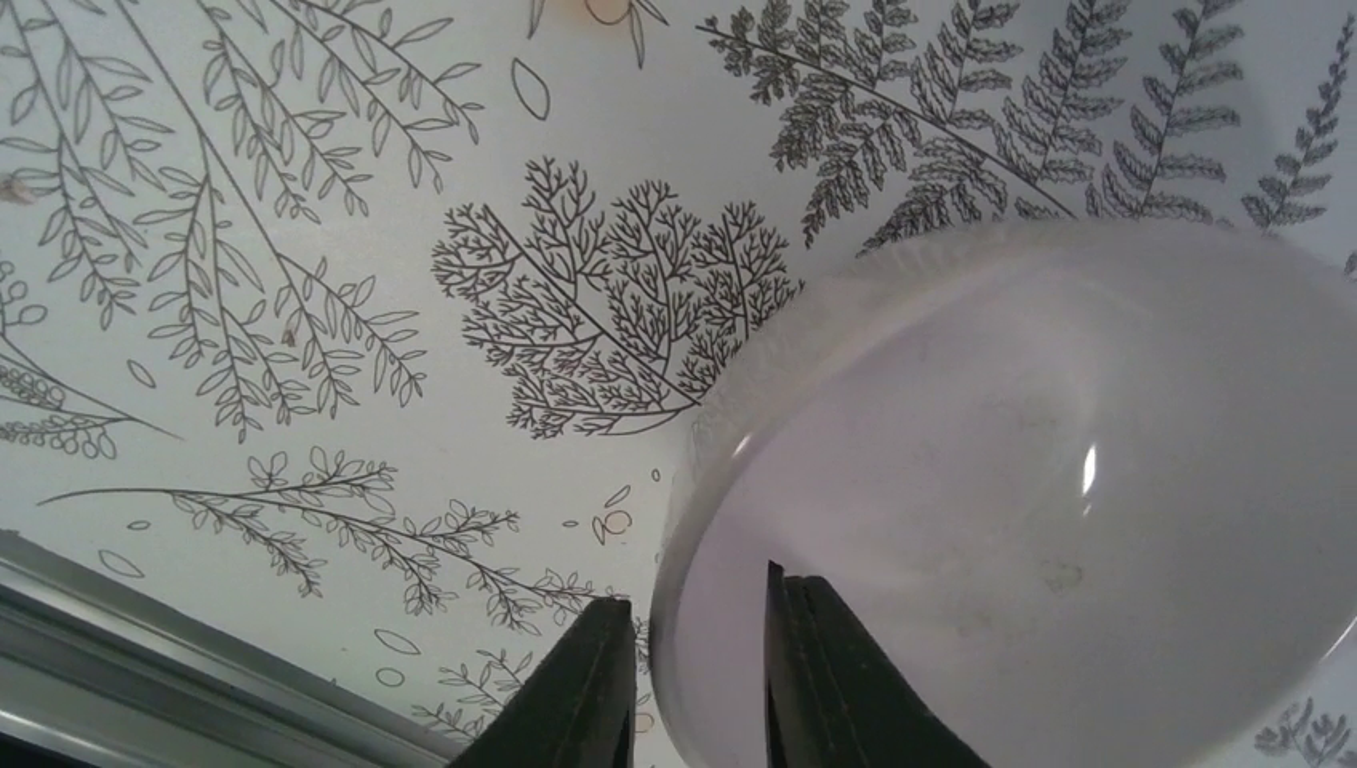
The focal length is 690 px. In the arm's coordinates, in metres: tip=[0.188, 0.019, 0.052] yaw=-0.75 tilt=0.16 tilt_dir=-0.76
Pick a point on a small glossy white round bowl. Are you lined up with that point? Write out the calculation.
Small glossy white round bowl: pixel (1024, 436)
Spot straight below the gripper: (657, 454)
Gap right in the image ≈ 0.072 m
Gap up in the image ≈ 0.004 m
Image right, in the arm's axes = (cos(yaw), sin(yaw)) = (cos(-0.75), sin(-0.75)) = (0.732, -0.682)
Image up, in the arm's axes = (-sin(yaw), cos(yaw)) = (0.682, 0.732)
Move = gap right * image right + gap up * image up = 0.072 * (0.732, -0.682) + 0.004 * (0.682, 0.732) = (0.055, -0.046) m
Target = tip + move = (0.188, 0.019) + (0.055, -0.046) = (0.243, -0.027) m
Distance to move = sqrt(0.055^2 + (-0.046)^2) = 0.072 m
Lined up (within 0.02 m)? 0.072 >= 0.02, so no
